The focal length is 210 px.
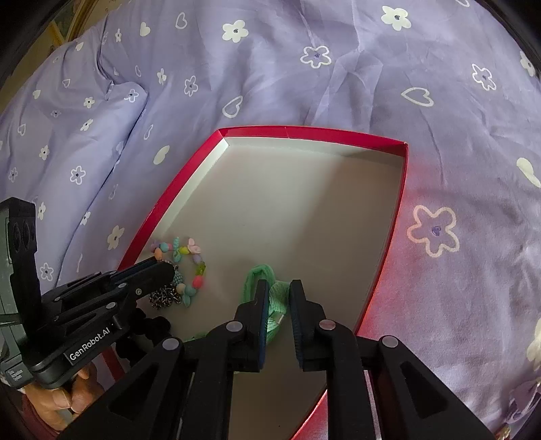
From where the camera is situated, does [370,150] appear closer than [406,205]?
No

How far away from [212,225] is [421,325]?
18.4cm

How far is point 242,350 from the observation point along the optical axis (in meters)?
0.070

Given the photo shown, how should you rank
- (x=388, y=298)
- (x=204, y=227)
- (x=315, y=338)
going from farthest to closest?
(x=204, y=227), (x=388, y=298), (x=315, y=338)

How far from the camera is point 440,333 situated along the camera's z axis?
0.082 m

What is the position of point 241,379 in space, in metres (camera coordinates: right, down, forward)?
(-0.022, 0.096, 0.110)

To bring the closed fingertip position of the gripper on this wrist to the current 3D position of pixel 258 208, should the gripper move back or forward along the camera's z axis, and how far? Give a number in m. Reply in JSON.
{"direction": "forward", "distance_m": 0.049}

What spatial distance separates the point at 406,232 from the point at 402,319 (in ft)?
0.194

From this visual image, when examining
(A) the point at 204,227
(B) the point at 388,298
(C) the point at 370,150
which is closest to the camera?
(B) the point at 388,298

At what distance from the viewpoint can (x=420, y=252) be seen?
0.369ft

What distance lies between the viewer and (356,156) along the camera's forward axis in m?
0.165

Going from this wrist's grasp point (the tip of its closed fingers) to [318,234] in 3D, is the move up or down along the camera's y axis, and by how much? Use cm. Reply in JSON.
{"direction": "up", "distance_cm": 3.4}

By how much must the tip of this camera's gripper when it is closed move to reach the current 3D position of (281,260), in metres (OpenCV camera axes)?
(0.003, -0.016, 0.018)

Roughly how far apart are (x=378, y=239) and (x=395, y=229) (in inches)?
0.63

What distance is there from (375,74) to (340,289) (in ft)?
0.808

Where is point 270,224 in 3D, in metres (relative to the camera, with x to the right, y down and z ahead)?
(-0.004, -0.006, 0.166)

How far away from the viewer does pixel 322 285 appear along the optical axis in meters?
0.127

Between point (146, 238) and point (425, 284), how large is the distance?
9.82 inches

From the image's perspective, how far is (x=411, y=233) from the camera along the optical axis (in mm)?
121

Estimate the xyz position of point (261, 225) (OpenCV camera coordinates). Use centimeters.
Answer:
(-1.1, -0.5, 16.9)

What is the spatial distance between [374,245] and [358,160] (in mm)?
81

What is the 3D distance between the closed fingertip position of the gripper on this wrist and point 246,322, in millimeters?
47

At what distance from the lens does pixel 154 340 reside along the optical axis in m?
0.132

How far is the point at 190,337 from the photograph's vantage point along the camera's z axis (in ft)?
0.454

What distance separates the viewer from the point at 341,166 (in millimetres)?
169

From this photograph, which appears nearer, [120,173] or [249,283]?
[249,283]

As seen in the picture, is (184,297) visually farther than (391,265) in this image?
Yes
